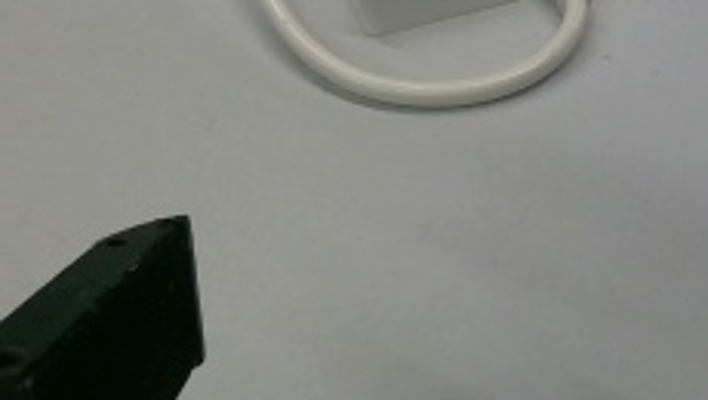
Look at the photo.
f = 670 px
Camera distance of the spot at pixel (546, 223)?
0.157 m

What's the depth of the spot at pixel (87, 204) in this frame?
0.188 m

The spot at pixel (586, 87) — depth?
0.185 m

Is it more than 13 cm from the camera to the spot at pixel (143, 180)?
yes

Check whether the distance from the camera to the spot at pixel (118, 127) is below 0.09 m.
no

